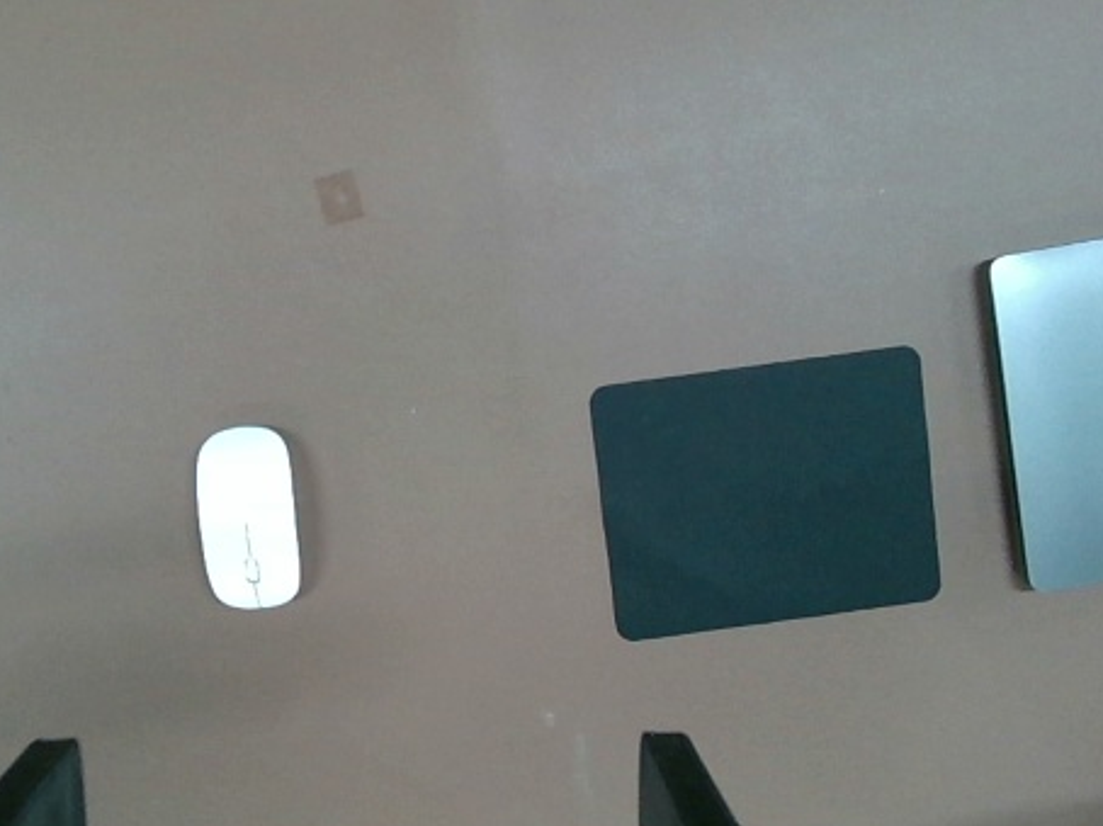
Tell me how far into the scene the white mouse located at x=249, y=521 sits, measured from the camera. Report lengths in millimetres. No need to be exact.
576mm
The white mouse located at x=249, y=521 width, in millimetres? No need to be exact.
60mm
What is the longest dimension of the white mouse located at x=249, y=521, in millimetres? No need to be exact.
112mm
